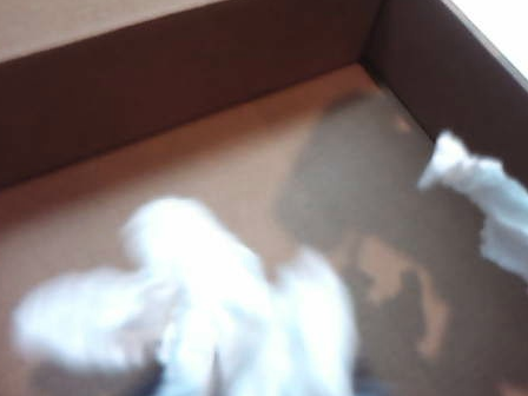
**Compared to the box at x=224, y=44, does the small white scrap at x=100, y=315 lie to the left or the right in this wrist-camera image?**
left

**Which direction on screen, down or up, brings the small white scrap at x=100, y=315 to the box at x=224, y=44?**
up

